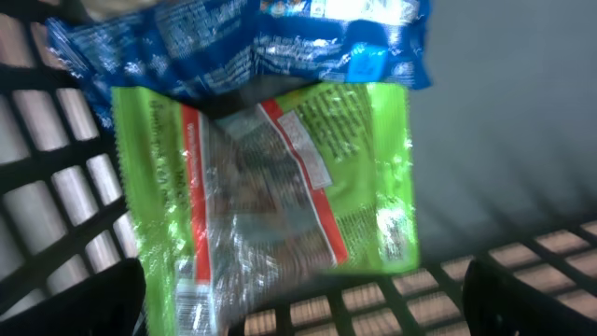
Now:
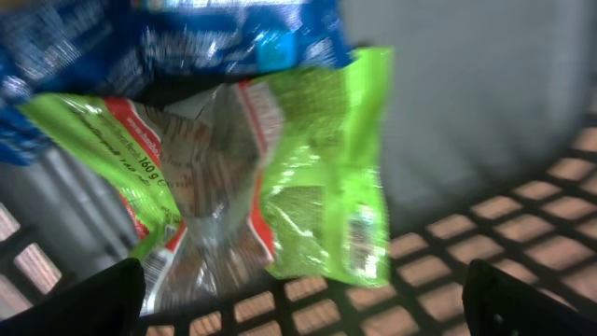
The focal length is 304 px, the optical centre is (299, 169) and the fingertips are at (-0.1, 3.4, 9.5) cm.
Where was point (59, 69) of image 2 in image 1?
[193, 51]
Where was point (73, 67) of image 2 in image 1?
[203, 52]
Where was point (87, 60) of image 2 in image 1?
[215, 48]
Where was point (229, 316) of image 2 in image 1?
[285, 318]
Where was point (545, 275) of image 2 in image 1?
out of view
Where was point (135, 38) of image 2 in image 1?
[252, 37]
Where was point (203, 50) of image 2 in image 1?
[305, 55]
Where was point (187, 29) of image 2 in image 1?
[298, 34]
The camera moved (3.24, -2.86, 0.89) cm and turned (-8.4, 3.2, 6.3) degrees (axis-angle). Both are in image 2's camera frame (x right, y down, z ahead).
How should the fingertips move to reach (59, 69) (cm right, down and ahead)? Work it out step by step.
In image 1: (193, 51)
Lens distortion: small
Corrected for the turn = (193, 51) rotated by (8.4, -3.2, -6.3) degrees = (149, 8)
Disparity in x = 149 - 59 = 90 px
Pixels from centre = 149 - 299 = -150 px
Depth = (focal length · move right - pixels from centre · move ahead) / disparity = (304 · 3.24 - (-150) · 0.89) / 90 = (984.96 - (-133.5)) / 90 = 1118.46 / 90 = 12.4 cm
Right of the camera = (x - centre x) · depth / focal length = (59 - 299) · 12.4 / 304 = -9.8 cm
Down from the camera = (y - centre y) · depth / focal length = (69 - 169) · 12.4 / 304 = -4.1 cm
From the fingertips = (right, down, depth) - fingertips = (-9.8, -4.1, 12.4) - (-0.1, 3.4, 9.5) = (-9.7, -7.5, 2.9) cm
Between the fingers? no
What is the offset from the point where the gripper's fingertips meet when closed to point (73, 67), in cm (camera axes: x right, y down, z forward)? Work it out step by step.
In image 1: (203, 52)
Lens distortion: small
Corrected for the turn = (203, 52) rotated by (8.4, -3.2, -6.3) degrees = (160, 8)
Disparity in x = 160 - 73 = 87 px
Pixels from centre = 160 - 299 = -139 px
Depth = (focal length · move right - pixels from centre · move ahead) / disparity = (304 · 3.24 - (-139) · 0.89) / 87 = (984.96 - (-123.71)) / 87 = 1108.67 / 87 = 12.7 cm
Right of the camera = (x - centre x) · depth / focal length = (73 - 299) · 12.7 / 304 = -9.4 cm
Down from the camera = (y - centre y) · depth / focal length = (67 - 169) · 12.7 / 304 = -4.3 cm
From the fingertips = (right, down, depth) - fingertips = (-9.4, -4.3, 12.7) - (-0.1, 3.4, 9.5) = (-9.3, -7.7, 3.2) cm
Between the fingers? no
